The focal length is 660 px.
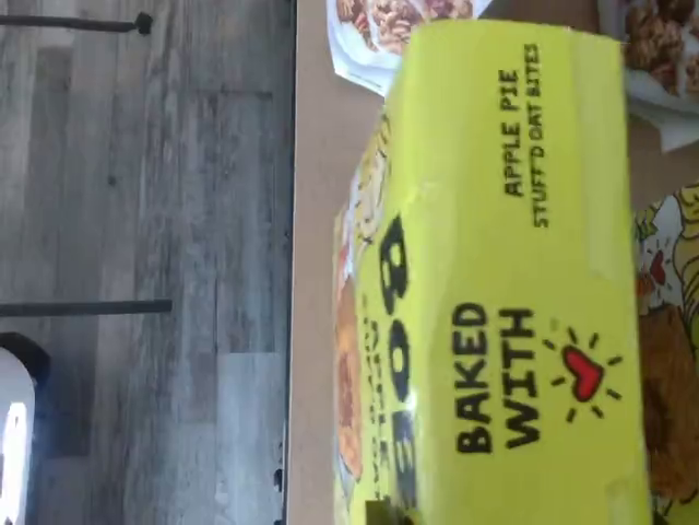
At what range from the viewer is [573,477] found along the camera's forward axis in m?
0.12

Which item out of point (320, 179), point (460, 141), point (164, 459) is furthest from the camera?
point (164, 459)

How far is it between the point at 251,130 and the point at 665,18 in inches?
33.77

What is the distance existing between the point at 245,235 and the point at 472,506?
3.059 ft

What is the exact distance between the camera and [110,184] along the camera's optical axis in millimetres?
1020

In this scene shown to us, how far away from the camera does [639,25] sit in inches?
11.36

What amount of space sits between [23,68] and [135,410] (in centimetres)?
57.1

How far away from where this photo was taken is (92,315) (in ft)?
3.19

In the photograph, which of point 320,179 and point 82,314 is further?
point 82,314

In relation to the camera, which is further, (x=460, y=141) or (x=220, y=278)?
(x=220, y=278)

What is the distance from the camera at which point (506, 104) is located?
0.13 meters

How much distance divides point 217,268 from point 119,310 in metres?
0.15

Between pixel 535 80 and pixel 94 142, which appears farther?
pixel 94 142

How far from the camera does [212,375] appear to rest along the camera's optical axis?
97.2 centimetres

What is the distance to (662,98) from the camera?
0.29 m

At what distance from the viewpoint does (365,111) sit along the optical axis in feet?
1.00

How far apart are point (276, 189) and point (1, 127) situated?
16.98 inches

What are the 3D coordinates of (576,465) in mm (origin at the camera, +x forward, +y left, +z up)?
(124, -41, -36)

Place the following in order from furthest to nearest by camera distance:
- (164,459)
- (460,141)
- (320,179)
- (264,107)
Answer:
(264,107) > (164,459) > (320,179) > (460,141)

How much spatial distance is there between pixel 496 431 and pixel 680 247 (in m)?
0.14

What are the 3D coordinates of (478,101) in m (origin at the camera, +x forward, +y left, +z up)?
(0.130, -0.024, 0.034)

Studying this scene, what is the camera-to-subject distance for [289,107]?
42.62 inches

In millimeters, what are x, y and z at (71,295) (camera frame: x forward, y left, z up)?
(977, 423, -31)
